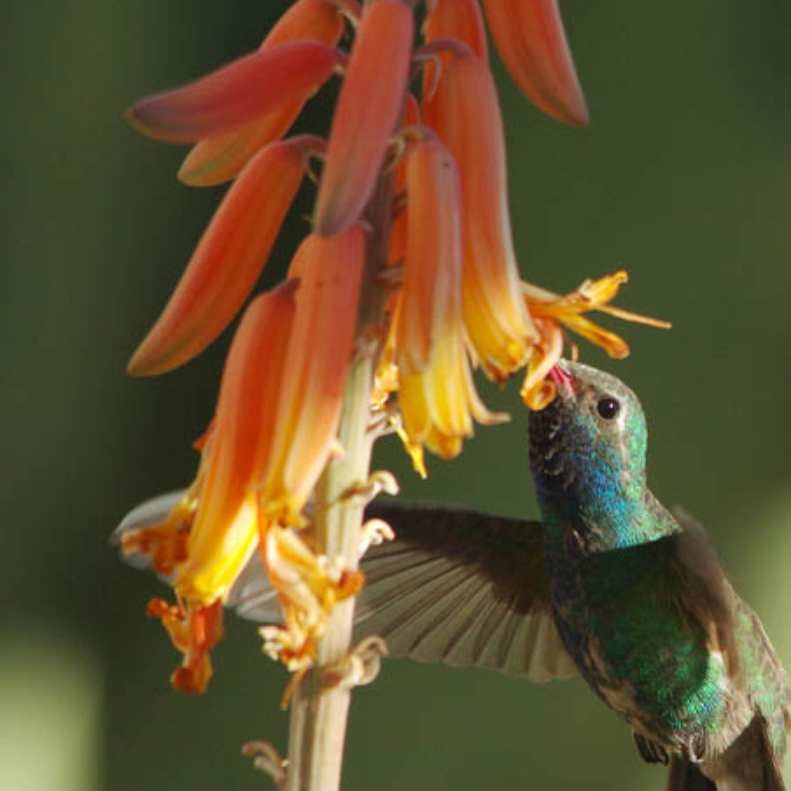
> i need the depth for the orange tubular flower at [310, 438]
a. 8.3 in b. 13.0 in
a. 8.3 in
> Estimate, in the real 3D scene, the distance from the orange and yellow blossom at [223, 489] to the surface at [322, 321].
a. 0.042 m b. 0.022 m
b. 0.022 m
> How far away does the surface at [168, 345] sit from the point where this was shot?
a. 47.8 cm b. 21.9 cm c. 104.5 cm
b. 21.9 cm
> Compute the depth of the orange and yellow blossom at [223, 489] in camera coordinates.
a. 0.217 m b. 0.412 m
a. 0.217 m
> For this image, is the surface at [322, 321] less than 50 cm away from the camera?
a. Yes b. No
a. Yes
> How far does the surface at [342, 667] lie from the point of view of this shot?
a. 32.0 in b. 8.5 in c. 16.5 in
b. 8.5 in
